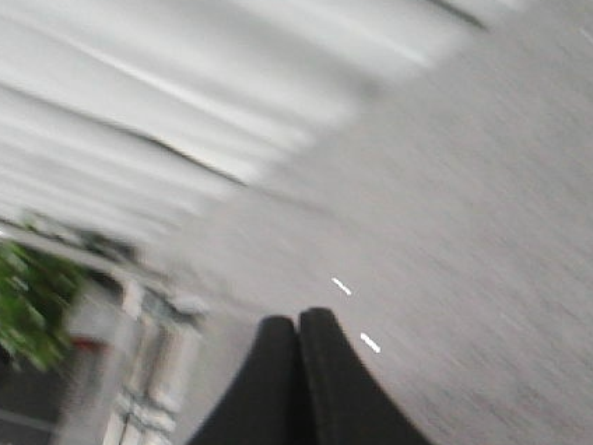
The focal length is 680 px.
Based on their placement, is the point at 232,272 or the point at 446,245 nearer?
the point at 446,245

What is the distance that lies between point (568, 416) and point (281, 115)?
1.722 ft

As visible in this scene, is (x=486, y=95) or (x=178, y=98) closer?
(x=486, y=95)

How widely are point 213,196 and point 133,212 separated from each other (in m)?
0.326

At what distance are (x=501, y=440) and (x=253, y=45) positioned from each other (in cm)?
43.1

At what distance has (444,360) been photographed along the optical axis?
415mm

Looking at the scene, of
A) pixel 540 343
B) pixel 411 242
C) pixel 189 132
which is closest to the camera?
pixel 540 343

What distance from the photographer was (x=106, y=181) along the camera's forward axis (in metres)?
1.259

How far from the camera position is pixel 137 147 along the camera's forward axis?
3.402ft

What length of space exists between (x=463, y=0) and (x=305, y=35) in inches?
6.30

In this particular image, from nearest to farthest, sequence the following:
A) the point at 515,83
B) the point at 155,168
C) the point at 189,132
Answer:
the point at 515,83, the point at 189,132, the point at 155,168

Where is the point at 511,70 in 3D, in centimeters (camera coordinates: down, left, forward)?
(-10.1, -14.3, 45.2)

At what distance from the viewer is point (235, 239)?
950mm

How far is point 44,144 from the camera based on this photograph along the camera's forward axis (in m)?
1.141

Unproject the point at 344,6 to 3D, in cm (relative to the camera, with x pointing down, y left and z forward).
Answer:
(-17.3, -3.9, 54.0)

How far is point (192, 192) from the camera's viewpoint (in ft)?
3.849

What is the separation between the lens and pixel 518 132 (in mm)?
422

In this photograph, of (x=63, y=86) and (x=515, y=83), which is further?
(x=63, y=86)

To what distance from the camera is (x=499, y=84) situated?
0.458 m

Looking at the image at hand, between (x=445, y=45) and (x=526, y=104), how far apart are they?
143mm

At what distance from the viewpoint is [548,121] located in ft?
1.303

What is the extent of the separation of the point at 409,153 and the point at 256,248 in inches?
13.26

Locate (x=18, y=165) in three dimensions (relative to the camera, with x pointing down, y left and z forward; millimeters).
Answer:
(-109, 533, 1318)
